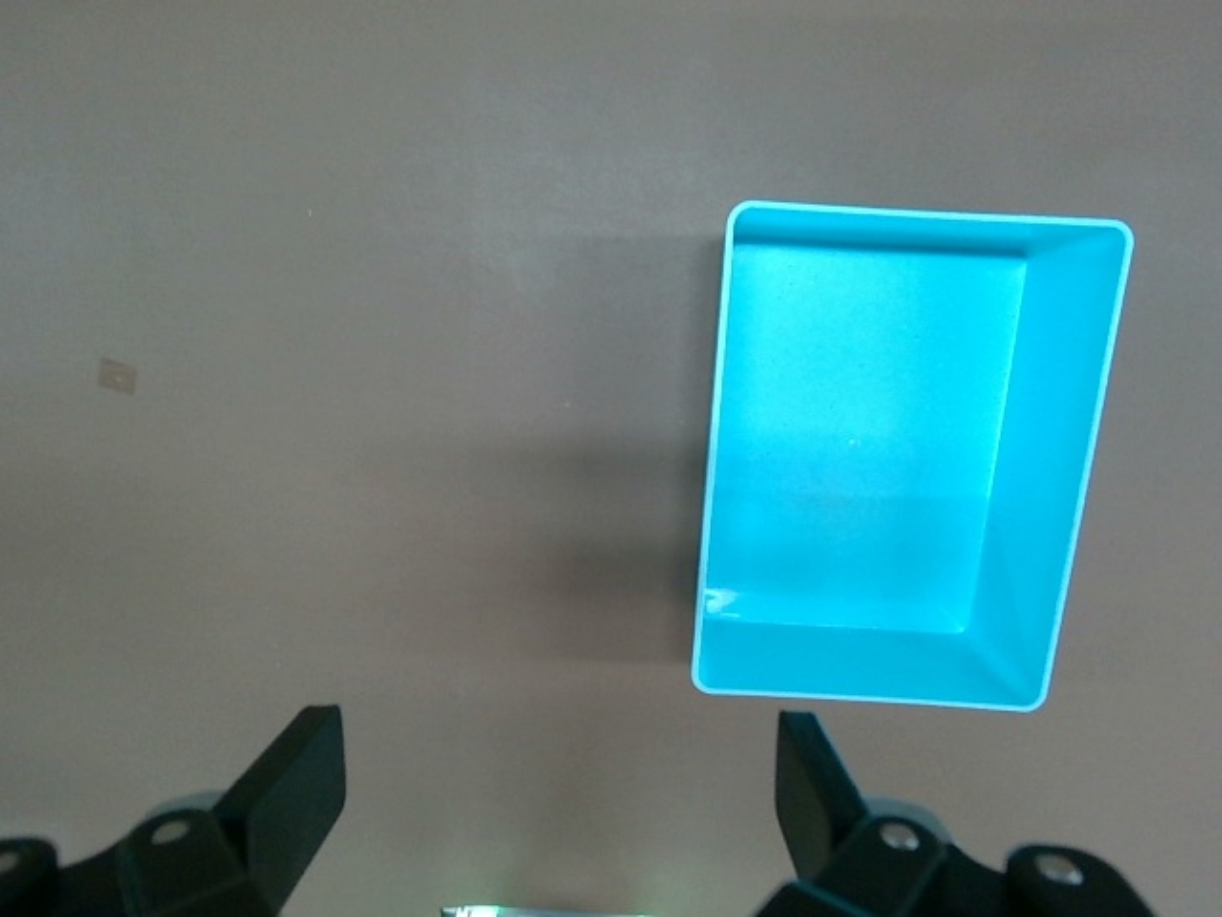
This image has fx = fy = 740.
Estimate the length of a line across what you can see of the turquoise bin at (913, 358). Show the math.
Physical size ≈ 24.7 cm
Edges: (711, 440), (1086, 470)
Apparent size = √((1086 - 711)² + (470 - 440)²) = 376 px
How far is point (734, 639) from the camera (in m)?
0.56
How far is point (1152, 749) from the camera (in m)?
0.60
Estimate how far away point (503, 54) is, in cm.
51.6
